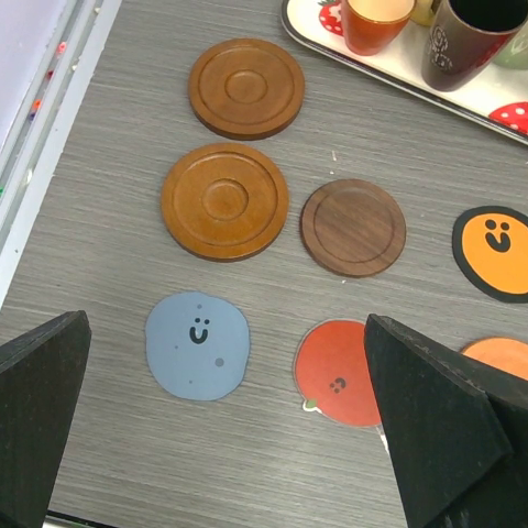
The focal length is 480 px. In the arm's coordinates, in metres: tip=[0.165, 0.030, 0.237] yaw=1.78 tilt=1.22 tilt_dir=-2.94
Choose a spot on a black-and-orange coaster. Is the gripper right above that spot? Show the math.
Black-and-orange coaster: at (504, 257)
Where the gripper would land: (228, 391)
Gap right in the picture ≈ 0.233 m
Gap up in the picture ≈ 0.108 m
Picture right, in the arm's axes = (cos(yaw), sin(yaw)) = (cos(1.78), sin(1.78)) = (-0.208, 0.978)
Picture up, in the arm's axes = (-sin(yaw), cos(yaw)) = (-0.978, -0.208)
Move = gap right × picture right + gap up × picture up = 0.233 × (-0.208, 0.978) + 0.108 × (-0.978, -0.208) = (-0.154, 0.205) m
New position = tip + move = (0.165, 0.030) + (-0.154, 0.205) = (0.011, 0.235) m
Length of the move = √((-0.154)² + 0.205²) = 0.256 m
Lined up (within 0.02 m)? 0.256 ≥ 0.02, so no
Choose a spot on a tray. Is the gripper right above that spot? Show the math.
Tray: at (504, 90)
Where the gripper would land: (228, 391)
Gap right in the picture ≈ 0.264 m
Gap up in the picture ≈ 0.276 m
Picture right, in the arm's axes = (cos(yaw), sin(yaw)) = (cos(1.78), sin(1.78)) = (-0.208, 0.978)
Picture up, in the arm's axes = (-sin(yaw), cos(yaw)) = (-0.978, -0.208)
Move = gap right × picture right + gap up × picture up = 0.264 × (-0.208, 0.978) + 0.276 × (-0.978, -0.208) = (-0.325, 0.201) m
New position = tip + move = (0.165, 0.030) + (-0.325, 0.201) = (-0.160, 0.231) m
Length of the move = √((-0.325)² + 0.201²) = 0.382 m
Lined up (within 0.02 m)? 0.382 ≥ 0.02, so no
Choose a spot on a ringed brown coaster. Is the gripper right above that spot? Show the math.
Ringed brown coaster: at (245, 76)
Where the gripper would land: (228, 391)
Gap right in the picture ≈ 0.017 m
Gap up in the picture ≈ 0.289 m
Picture right, in the arm's axes = (cos(yaw), sin(yaw)) = (cos(1.78), sin(1.78)) = (-0.208, 0.978)
Picture up, in the arm's axes = (-sin(yaw), cos(yaw)) = (-0.978, -0.208)
Move = gap right × picture right + gap up × picture up = 0.017 × (-0.208, 0.978) + 0.289 × (-0.978, -0.208) = (-0.286, -0.043) m
New position = tip + move = (0.165, 0.030) + (-0.286, -0.043) = (-0.121, -0.013) m
Length of the move = √((-0.286)² + (-0.043)²) = 0.289 m
Lined up (within 0.02 m)? 0.289 ≥ 0.02, so no
